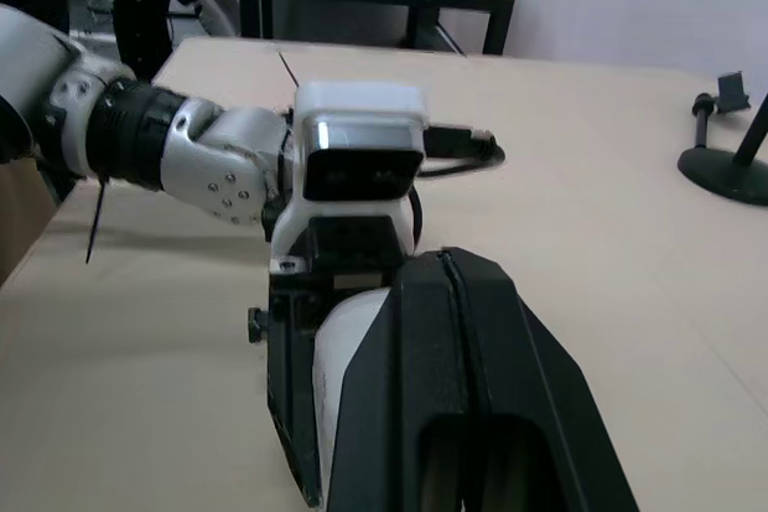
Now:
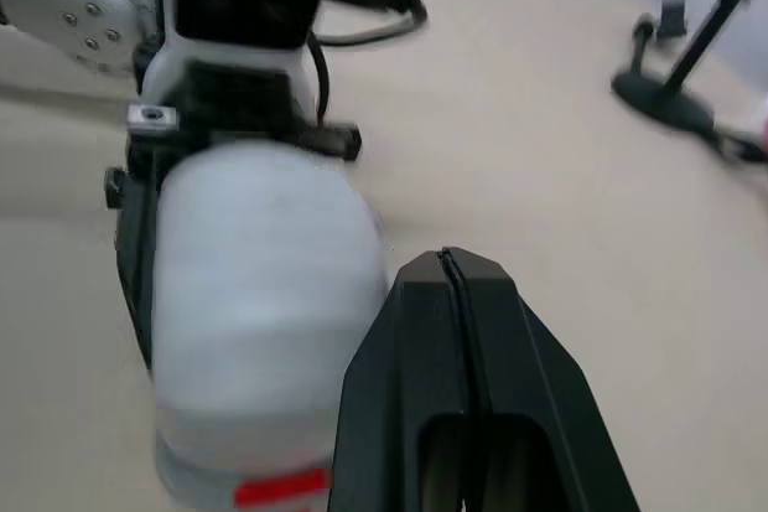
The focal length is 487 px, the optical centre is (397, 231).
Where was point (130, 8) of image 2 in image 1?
[257, 173]
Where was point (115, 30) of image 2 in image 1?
[246, 191]
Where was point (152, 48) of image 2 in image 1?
[276, 203]
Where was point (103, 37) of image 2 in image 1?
[236, 197]
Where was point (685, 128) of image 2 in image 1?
[764, 203]
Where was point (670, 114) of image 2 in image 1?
[745, 191]
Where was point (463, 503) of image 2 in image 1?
on the gripper
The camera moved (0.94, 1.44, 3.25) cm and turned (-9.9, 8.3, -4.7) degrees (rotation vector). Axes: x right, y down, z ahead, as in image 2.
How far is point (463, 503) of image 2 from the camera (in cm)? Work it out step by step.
In image 1: it moves with the camera, so can't triangulate
Estimated depth ≈ 6.5 cm
